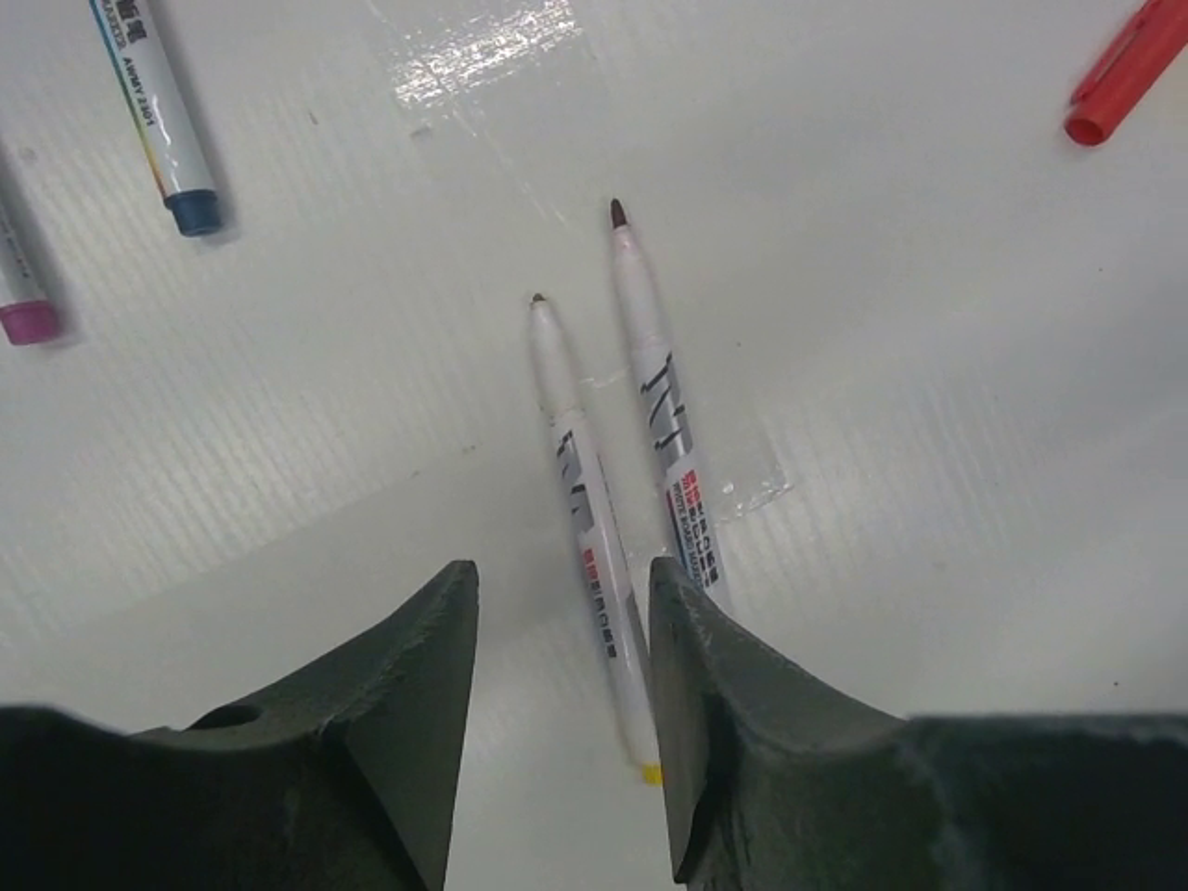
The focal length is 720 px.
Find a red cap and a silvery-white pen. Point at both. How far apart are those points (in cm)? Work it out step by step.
Red cap: pixel (1153, 38), depth ≈ 18.2 cm
Silvery-white pen: pixel (600, 548), depth ≈ 18.0 cm
Difference in the image plane ≈ 19.1 cm
Depth difference = 18.2 - 18.0 = 0.2 cm
Total distance = √(difference in the image plane² + depth difference²) = √(19.1² + 0.2²) = 19.1 cm
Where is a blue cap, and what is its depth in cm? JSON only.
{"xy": [195, 208], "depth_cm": 15.6}
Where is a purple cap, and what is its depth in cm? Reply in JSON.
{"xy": [30, 323], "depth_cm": 15.4}
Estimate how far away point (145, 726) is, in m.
0.176
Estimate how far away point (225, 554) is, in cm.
17.3
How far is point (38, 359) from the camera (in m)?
0.161
